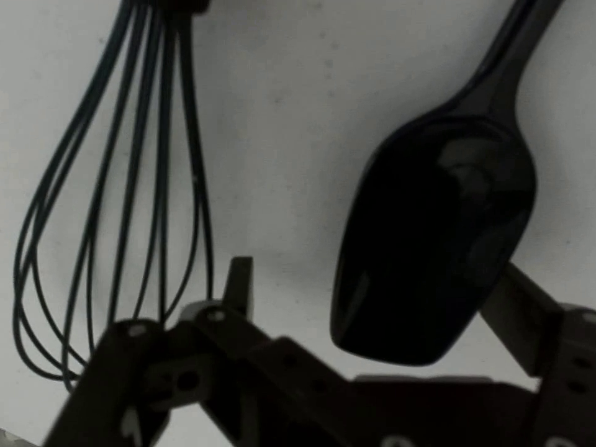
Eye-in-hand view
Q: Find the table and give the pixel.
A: (x=275, y=143)
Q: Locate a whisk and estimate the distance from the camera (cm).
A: (x=129, y=193), 15 cm
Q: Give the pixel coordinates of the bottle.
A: The camera can't see the bottle from here.
